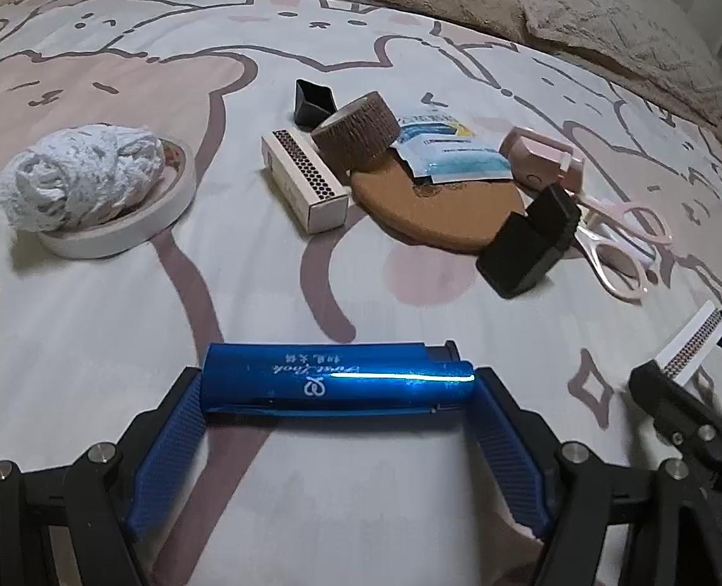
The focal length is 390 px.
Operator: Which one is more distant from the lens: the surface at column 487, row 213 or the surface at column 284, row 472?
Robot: the surface at column 487, row 213
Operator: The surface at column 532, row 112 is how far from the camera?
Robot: about 313mm
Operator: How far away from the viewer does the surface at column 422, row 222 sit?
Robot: about 170mm
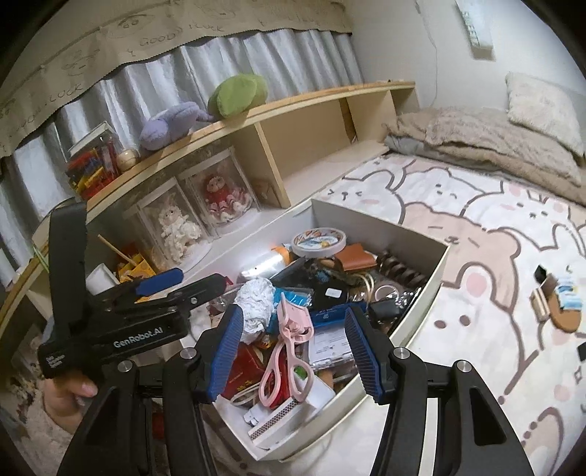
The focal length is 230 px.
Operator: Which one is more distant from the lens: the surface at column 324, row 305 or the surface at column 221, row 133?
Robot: the surface at column 221, row 133
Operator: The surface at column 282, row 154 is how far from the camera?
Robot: about 825mm
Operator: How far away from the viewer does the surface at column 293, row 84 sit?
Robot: about 788mm
